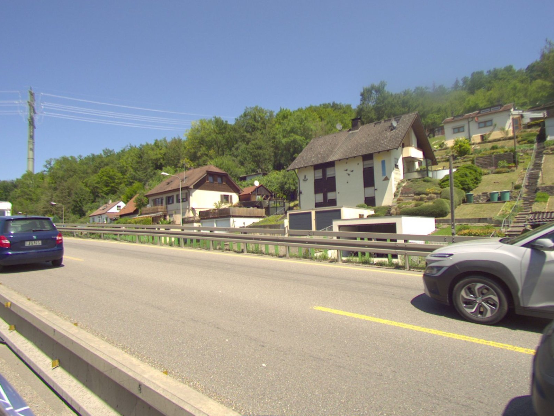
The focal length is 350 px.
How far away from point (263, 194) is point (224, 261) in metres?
43.7

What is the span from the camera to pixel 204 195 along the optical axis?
4949 centimetres

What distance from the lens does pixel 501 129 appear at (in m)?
52.3

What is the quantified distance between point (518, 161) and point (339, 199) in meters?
21.0

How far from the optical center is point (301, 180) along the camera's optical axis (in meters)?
42.8

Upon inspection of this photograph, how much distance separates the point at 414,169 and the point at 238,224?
21.2 metres

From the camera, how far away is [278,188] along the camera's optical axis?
52.4 meters

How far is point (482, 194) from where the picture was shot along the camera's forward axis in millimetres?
34184

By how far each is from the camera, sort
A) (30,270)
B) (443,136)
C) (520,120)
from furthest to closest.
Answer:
(443,136)
(520,120)
(30,270)

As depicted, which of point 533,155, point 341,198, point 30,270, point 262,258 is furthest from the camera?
point 533,155

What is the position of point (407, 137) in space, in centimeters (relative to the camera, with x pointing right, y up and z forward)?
(1516, 796, 4056)

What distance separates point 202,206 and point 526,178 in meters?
38.4

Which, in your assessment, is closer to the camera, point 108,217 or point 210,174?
point 210,174

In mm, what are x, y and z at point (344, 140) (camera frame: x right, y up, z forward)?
(8242, 8002, 42413)

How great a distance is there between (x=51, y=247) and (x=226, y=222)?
32.7 m

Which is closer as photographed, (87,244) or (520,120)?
(87,244)

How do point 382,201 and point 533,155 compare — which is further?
point 533,155

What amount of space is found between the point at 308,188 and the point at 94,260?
3262 centimetres

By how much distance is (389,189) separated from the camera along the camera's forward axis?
3523cm

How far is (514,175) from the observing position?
37974mm

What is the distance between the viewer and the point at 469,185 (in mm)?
34339

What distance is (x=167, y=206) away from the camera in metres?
51.7

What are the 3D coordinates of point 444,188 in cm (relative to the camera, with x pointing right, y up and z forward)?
(1615, 182, 3376)
